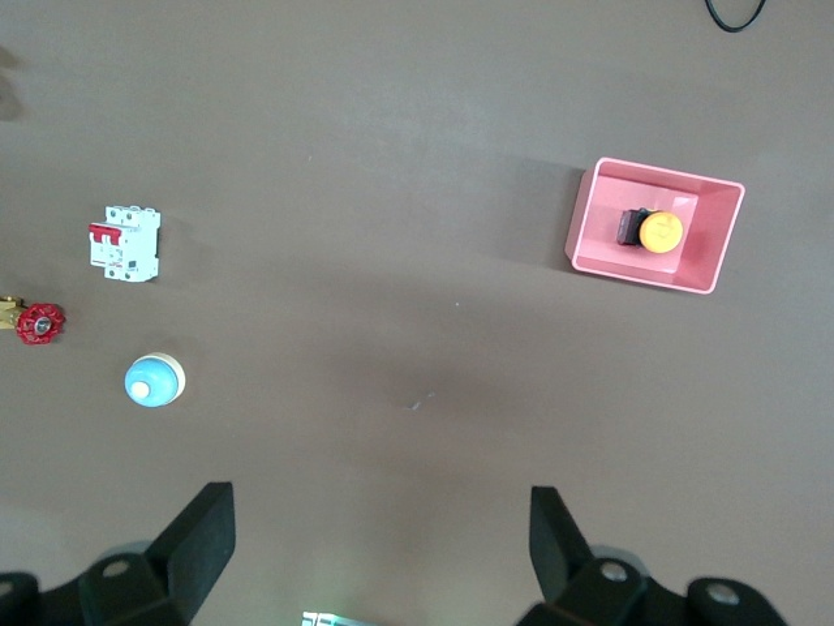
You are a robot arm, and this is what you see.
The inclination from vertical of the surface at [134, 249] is 8°.
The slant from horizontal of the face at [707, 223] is 86°.
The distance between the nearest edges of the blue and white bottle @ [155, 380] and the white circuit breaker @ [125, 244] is 92 millimetres.
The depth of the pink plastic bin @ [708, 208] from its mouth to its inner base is 68 millimetres.
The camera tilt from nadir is 13°.
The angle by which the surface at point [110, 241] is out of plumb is 75°.
